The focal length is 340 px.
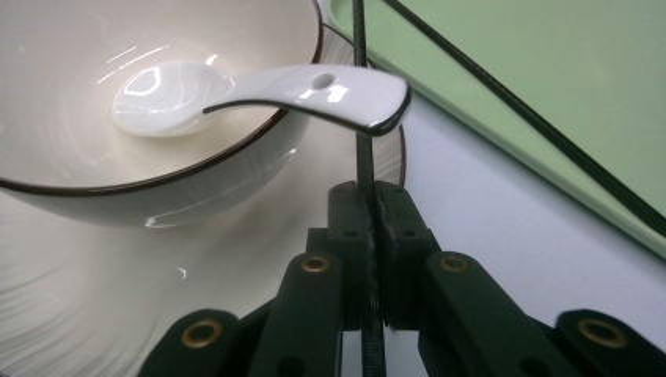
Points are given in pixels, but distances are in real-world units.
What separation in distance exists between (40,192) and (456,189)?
0.156 m

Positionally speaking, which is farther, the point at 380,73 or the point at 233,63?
the point at 233,63

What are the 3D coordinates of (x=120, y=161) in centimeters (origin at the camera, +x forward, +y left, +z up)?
(14.0, 8.8, 1.1)

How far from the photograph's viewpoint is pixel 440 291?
0.063 m

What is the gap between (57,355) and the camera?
119 mm

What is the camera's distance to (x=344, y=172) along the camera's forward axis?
158 mm

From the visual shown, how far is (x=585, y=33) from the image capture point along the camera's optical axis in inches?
8.89

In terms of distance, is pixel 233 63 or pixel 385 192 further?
pixel 233 63

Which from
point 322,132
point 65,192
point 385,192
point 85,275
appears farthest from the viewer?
point 322,132

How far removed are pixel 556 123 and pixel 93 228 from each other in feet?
0.774

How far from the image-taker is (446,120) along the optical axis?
0.616ft

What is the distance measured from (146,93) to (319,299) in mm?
128

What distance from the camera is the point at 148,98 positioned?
144mm

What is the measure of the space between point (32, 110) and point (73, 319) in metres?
0.077

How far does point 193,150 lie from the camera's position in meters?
0.147

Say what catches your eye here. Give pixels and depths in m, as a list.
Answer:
- white spoon (259, 90): 0.092 m
- bowl (95, 165): 0.134 m

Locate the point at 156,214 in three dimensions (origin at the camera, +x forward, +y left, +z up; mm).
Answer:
(93, 48, -7)

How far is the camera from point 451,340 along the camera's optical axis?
5.8 centimetres
